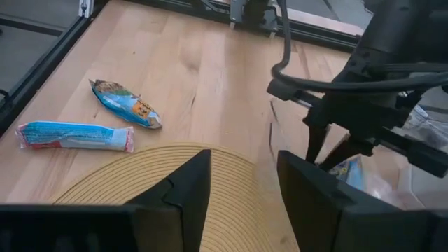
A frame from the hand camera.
**Question:** How far left or right should I steer the arm to line up with the snack wrapper at pixel (120, 101)?
**Answer:** 16.2 cm left or so.

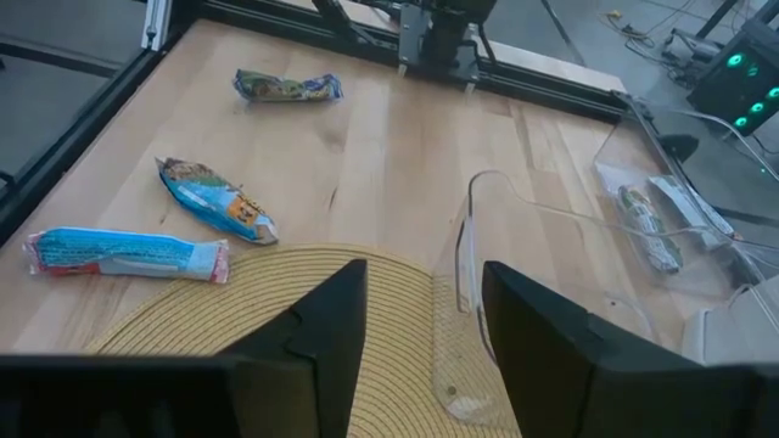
**Question:** How far left or right should I steer the arm to line up with the snack wrapper at pixel (207, 195)?
**Answer:** 16.5 cm left or so.

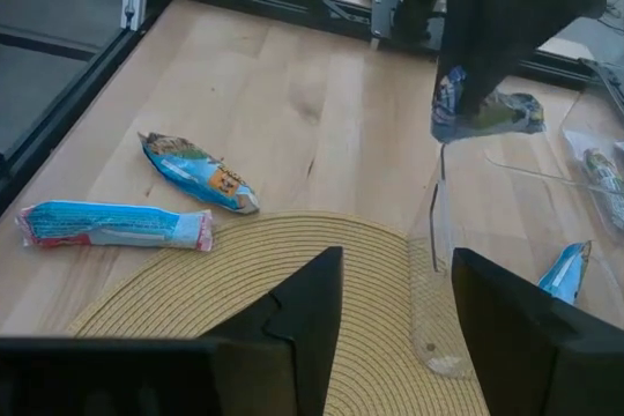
**Question:** How far left or right should I steer the arm to line up with the snack wrapper at pixel (57, 223)?
**Answer:** 23.4 cm left or so.

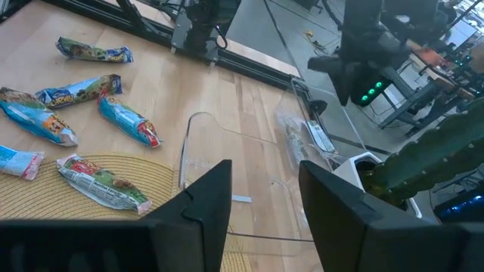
**Question:** How far left or right should I steer the arm to line up with the wrapper at pixel (27, 112)?
**Answer:** 30.2 cm left or so.

